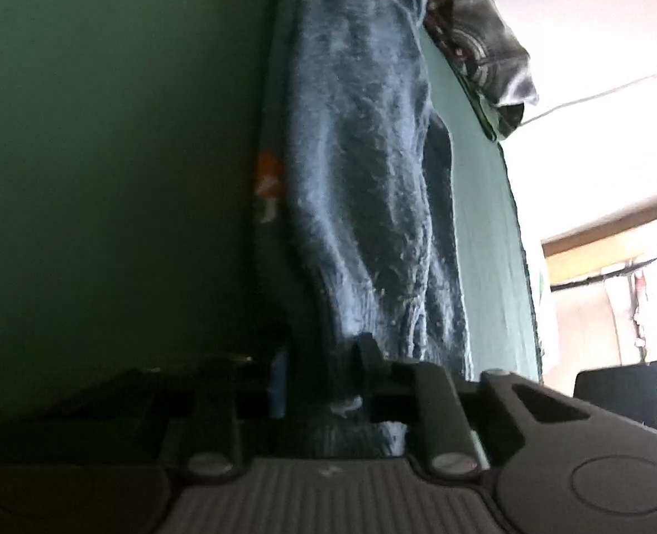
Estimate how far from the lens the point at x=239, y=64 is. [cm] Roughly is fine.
19 centimeters

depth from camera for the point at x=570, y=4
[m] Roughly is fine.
0.62 meters

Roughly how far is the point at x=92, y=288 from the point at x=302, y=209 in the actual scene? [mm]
84 millimeters

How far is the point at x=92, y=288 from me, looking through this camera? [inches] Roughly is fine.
4 inches

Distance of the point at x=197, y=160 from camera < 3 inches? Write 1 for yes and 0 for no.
0

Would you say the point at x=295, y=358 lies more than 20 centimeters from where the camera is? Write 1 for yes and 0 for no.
0

